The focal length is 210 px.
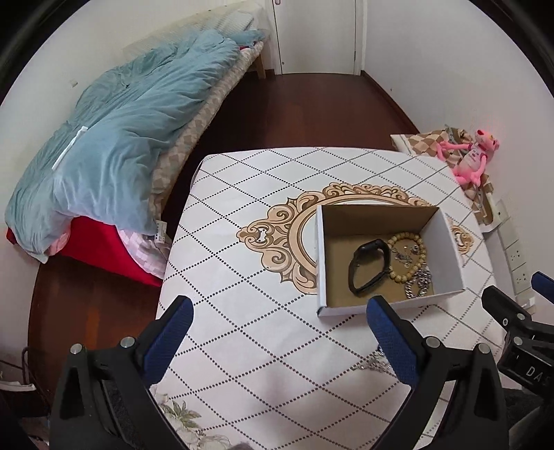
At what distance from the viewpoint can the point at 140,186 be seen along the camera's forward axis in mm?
332

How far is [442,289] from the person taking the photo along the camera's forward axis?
215 mm

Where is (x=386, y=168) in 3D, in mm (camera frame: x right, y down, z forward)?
(211, -132, 364)

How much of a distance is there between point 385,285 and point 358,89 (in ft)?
6.547

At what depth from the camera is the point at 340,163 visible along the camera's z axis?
0.377 meters

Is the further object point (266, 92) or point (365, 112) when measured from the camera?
point (266, 92)

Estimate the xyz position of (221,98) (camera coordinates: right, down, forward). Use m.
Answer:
(-0.226, -0.547, 0.700)

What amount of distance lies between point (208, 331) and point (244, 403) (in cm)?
10.8

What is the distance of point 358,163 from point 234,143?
100.1 cm

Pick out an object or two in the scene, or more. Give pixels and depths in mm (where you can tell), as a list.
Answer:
- blue duvet (121, 138): 301 mm
- wooden bead bracelet (409, 254)
- silver chain (419, 284)
- open cardboard box (447, 249): 211 mm
- black watch (369, 267): 271 mm

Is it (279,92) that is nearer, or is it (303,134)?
(303,134)

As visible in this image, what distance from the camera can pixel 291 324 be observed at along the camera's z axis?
24.8 centimetres

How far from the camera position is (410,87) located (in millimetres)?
949

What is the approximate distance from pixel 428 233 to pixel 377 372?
8.15 inches

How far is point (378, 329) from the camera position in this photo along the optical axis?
94 millimetres

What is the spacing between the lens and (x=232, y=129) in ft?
4.149

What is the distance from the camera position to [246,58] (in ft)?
3.244

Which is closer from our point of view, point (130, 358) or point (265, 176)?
point (130, 358)
